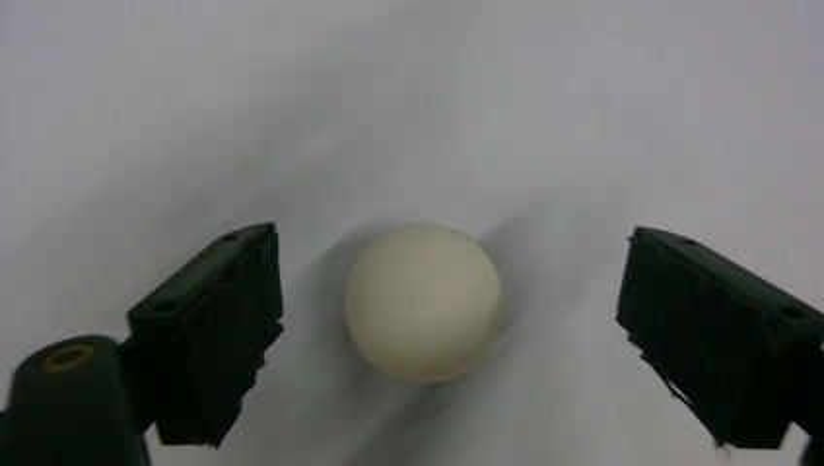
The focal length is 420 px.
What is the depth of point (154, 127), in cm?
13.0
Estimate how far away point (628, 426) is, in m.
0.13
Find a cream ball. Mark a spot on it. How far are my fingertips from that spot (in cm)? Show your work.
Where the fingertips would meet: pixel (448, 261), depth ≈ 11.4 cm
Cream ball: pixel (422, 301), depth ≈ 9.2 cm
Forward = object depth - fingertip depth = 9.2 - 11.4 = -2.2 cm
Right of the fingertips ≈ -0.7 cm
Down from the fingertips ≈ 0.7 cm
Total distance = √(forward² + right² + down²) = √((-2.2)² + (-0.7)² + 0.7²) = 2.4 cm
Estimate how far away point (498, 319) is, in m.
0.10
